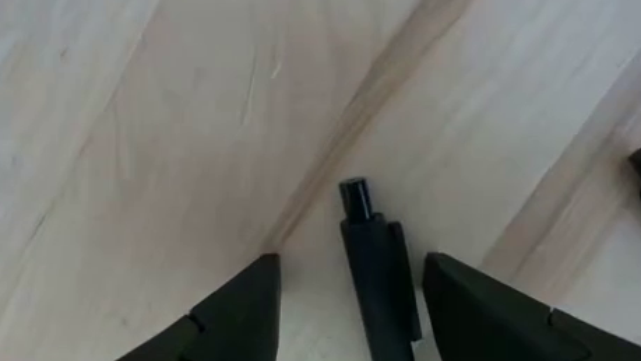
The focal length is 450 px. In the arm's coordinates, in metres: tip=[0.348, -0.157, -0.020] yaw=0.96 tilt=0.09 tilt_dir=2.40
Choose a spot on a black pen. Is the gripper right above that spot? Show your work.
Black pen: pixel (384, 304)
Spot straight below the gripper: (350, 268)
Gap right in the picture ~ 0.005 m
Gap up in the picture ~ 0.001 m
Picture right, in the arm's axes = (cos(yaw), sin(yaw)) = (cos(0.96), sin(0.96)) = (0.574, 0.819)
Picture up, in the arm's axes = (-sin(yaw), cos(yaw)) = (-0.819, 0.574)
Move = gap right * picture right + gap up * picture up = 0.005 * (0.574, 0.819) + 0.001 * (-0.819, 0.574) = (0.002, 0.005) m
Target = tip + move = (0.348, -0.157) + (0.002, 0.005) = (0.350, -0.152) m
Length of the move = sqrt(0.002**2 + 0.005**2) = 0.005 m
Lined up (within 0.02 m)? 0.005 < 0.02, so yes
